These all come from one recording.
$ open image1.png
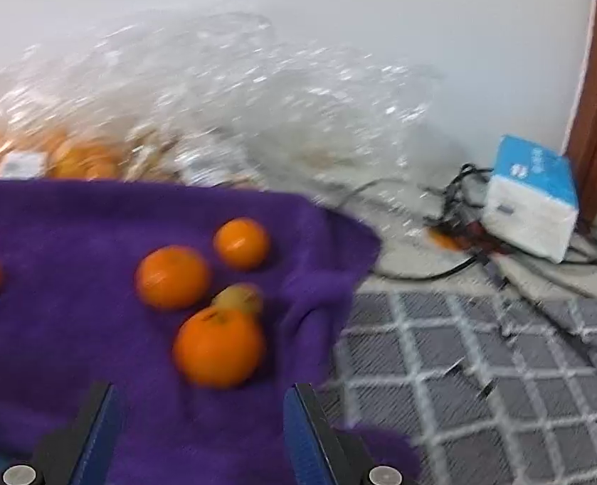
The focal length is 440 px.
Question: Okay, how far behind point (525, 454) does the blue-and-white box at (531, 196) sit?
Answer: roughly 14.5cm

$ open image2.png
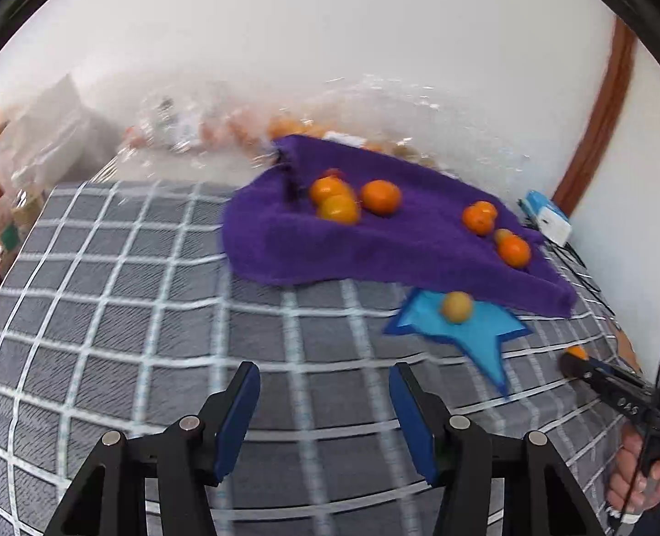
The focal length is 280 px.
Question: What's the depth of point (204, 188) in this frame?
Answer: roughly 23.9cm

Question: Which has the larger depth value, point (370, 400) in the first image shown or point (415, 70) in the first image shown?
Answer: point (415, 70) in the first image shown

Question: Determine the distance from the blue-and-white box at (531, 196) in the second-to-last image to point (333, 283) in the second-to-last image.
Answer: roughly 23.0cm

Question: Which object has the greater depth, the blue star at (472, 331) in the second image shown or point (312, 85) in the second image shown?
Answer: point (312, 85) in the second image shown

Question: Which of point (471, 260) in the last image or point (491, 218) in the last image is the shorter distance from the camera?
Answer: point (471, 260) in the last image

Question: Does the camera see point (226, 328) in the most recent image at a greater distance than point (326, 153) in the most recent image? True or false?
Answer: false

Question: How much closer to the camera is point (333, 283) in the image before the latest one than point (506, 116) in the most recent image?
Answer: 22.1cm

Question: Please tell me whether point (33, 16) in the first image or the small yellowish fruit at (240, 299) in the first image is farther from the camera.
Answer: point (33, 16) in the first image

